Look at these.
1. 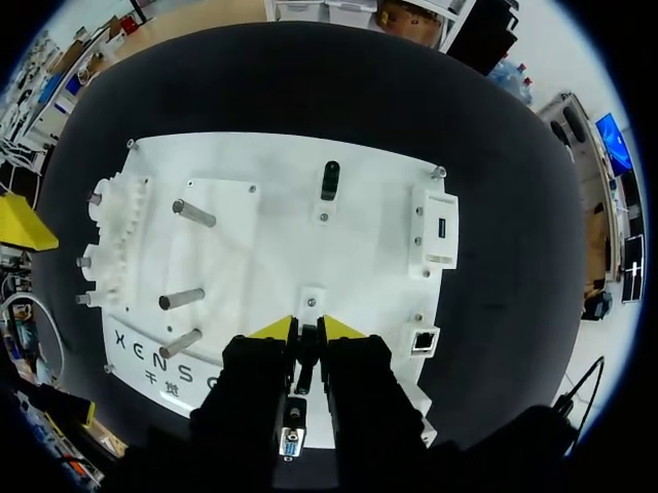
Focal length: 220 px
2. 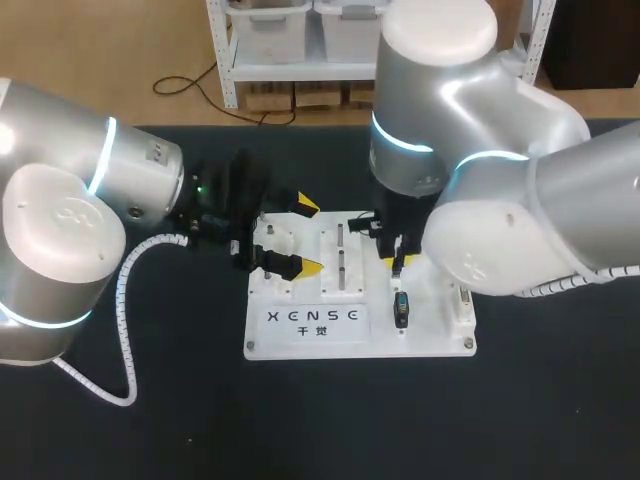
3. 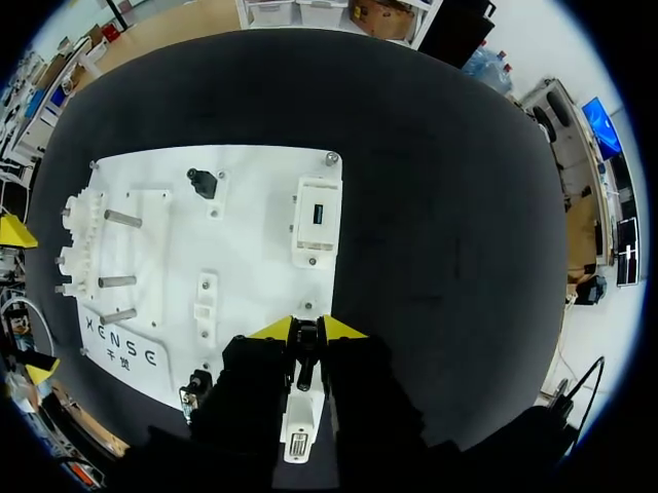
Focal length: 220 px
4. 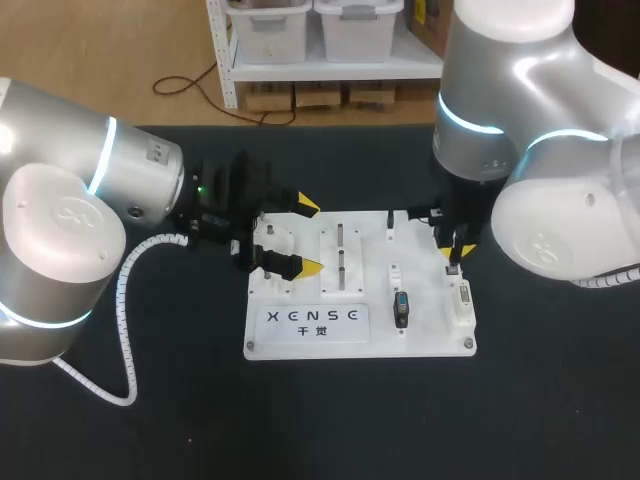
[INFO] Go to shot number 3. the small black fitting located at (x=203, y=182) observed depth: 0.12 m
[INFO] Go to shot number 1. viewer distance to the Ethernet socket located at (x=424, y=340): 0.12 m
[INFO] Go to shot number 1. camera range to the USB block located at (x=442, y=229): 0.12 m
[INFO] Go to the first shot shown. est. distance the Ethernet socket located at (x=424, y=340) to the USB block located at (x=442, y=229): 0.07 m
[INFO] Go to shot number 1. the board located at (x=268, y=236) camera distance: 0.14 m
